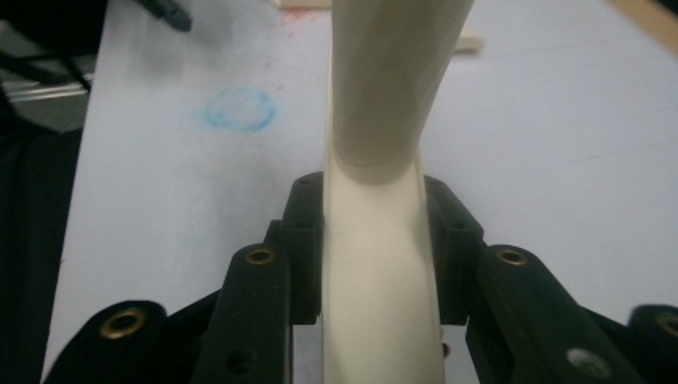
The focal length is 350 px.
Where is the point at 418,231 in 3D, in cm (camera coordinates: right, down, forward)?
(2.0, 1.0, 8.8)

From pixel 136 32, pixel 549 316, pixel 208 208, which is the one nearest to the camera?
pixel 549 316

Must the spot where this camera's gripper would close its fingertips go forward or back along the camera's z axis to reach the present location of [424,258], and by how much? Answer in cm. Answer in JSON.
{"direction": "back", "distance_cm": 2.9}

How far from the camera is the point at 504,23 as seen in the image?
333mm

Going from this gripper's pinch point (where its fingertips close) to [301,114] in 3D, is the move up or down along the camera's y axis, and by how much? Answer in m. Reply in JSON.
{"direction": "up", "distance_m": 0.063}

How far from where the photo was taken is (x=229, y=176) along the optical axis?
220 millimetres

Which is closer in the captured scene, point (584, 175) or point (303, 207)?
point (303, 207)

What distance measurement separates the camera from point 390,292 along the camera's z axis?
80 mm

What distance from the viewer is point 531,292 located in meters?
0.06

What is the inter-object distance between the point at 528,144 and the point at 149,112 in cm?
27.2

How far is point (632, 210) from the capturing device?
22.2 cm

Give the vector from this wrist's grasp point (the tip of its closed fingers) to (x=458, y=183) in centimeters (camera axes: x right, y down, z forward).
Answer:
(6.9, -1.2, 11.4)

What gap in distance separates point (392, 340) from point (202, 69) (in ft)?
0.87

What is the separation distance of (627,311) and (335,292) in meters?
0.19

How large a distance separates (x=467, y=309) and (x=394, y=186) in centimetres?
3.6

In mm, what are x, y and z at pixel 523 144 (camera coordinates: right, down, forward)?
(133, -34, 248)

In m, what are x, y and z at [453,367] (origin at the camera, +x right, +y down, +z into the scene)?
(0.056, 0.086, 0.169)

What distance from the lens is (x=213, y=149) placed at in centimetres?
23.1

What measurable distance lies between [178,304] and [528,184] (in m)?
0.22

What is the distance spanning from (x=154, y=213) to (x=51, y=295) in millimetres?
79

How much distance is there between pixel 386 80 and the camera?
0.234 feet

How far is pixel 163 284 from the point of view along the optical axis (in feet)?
0.59

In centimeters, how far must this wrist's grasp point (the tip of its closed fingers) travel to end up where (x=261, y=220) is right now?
10.7

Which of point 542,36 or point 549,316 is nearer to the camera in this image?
point 549,316

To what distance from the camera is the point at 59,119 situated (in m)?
1.25

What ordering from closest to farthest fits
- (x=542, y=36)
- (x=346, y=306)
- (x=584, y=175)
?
(x=346, y=306) → (x=584, y=175) → (x=542, y=36)

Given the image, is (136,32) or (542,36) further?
(542,36)
